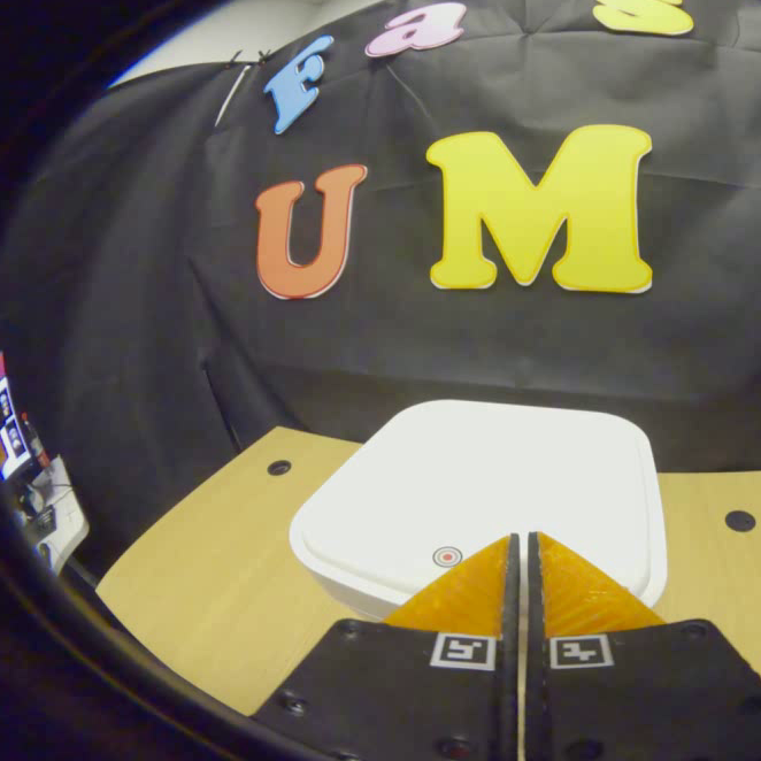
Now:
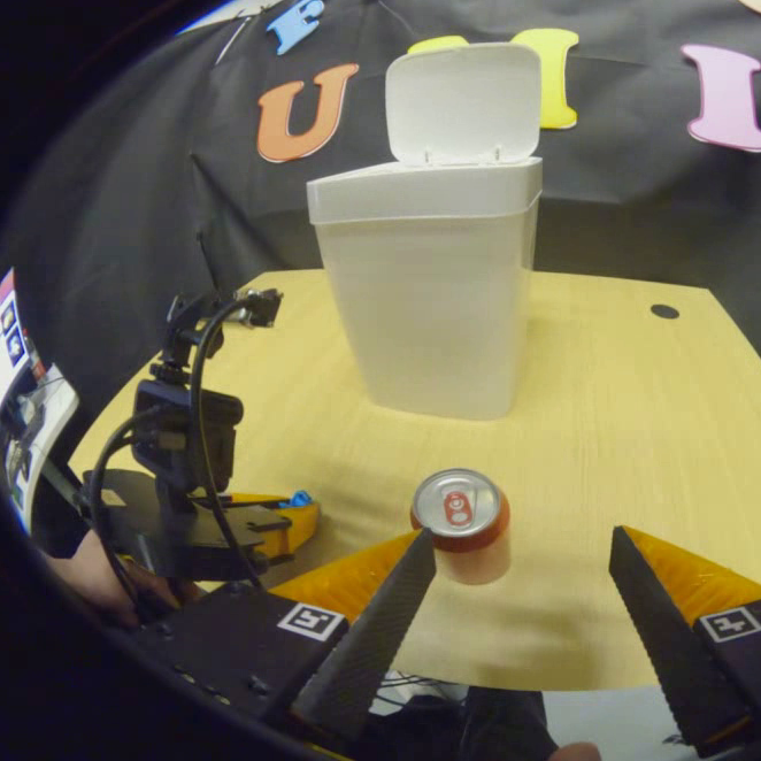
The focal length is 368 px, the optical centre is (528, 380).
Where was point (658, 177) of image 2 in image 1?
[747, 358]
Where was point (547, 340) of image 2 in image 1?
hidden
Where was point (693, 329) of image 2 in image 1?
out of view
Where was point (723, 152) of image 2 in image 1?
out of view
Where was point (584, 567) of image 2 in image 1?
out of view
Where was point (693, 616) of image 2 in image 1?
on the gripper
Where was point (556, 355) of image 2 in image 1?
hidden
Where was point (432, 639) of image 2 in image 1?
out of view
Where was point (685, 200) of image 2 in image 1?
out of view
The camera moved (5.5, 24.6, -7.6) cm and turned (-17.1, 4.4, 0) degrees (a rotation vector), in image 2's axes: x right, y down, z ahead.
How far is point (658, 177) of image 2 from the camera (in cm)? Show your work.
In image 1: (747, 358)
Lens distortion: too large to triangulate
Depth ≈ 55.4 cm
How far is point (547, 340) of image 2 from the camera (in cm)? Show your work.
In image 1: hidden, so can't triangulate
Depth ≈ 53.5 cm
